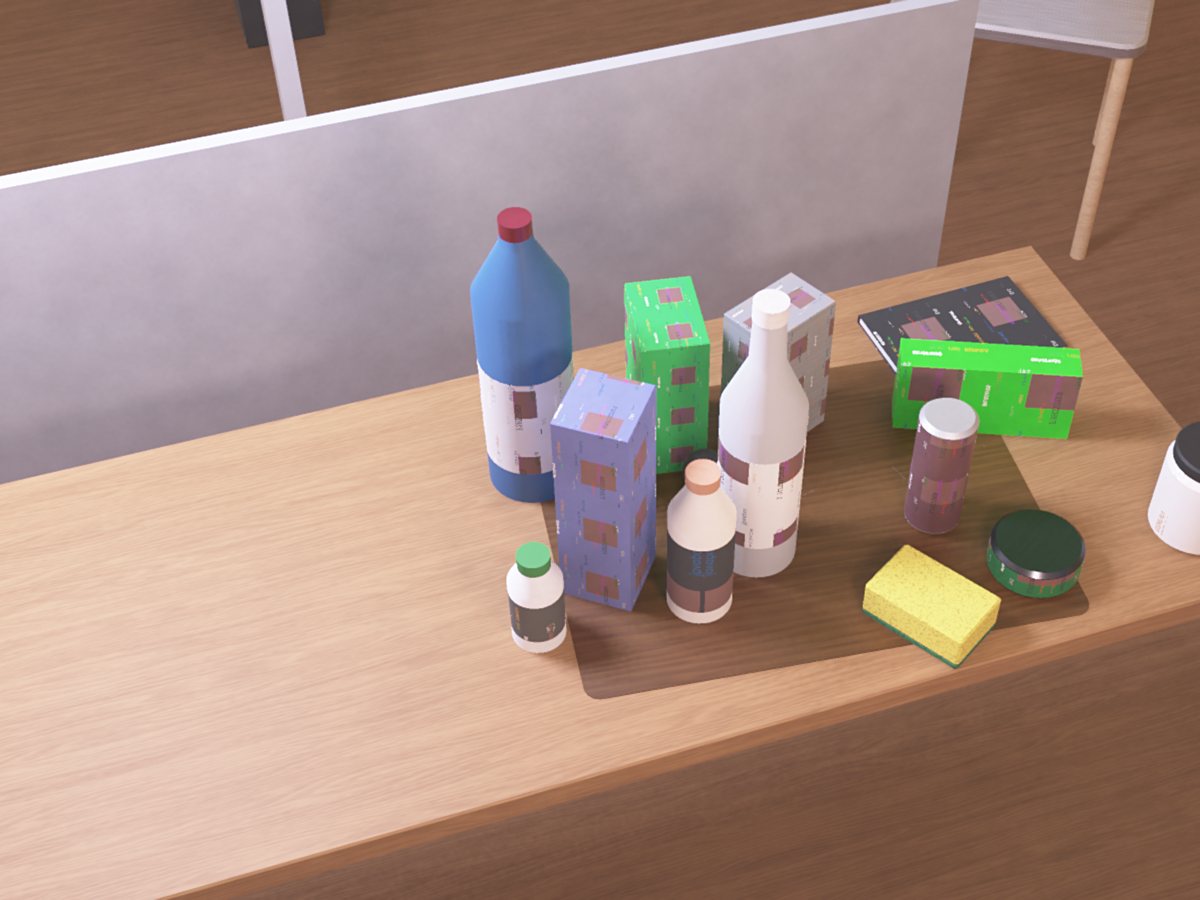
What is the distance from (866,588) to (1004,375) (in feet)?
0.910

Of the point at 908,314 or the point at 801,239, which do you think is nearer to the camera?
the point at 908,314

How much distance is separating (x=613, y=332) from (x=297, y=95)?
1.019m

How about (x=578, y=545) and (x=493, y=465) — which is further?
(x=493, y=465)

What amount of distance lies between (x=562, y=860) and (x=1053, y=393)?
98.6 cm

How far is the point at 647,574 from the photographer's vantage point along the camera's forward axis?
148.5 centimetres

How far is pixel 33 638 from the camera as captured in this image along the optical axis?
145.2 cm

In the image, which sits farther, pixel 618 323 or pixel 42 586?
pixel 618 323

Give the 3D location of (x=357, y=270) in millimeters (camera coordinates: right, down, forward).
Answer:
(-274, -203, 1807)

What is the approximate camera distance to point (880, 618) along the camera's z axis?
1432 mm

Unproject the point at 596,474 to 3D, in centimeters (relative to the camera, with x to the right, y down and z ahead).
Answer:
(-0.3, 2.1, 134.0)

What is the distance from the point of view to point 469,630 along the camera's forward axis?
1446mm

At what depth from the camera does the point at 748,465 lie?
1378 mm

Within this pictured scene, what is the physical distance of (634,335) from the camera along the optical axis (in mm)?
1492

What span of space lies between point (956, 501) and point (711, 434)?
262 mm

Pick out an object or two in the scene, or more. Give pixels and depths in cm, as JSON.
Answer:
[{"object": "bottle", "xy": [764, 443], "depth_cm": 135.5}, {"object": "can", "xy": [1035, 553], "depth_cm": 144.6}]

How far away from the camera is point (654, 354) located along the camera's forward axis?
1.461 meters

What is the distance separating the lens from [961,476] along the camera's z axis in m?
1.457
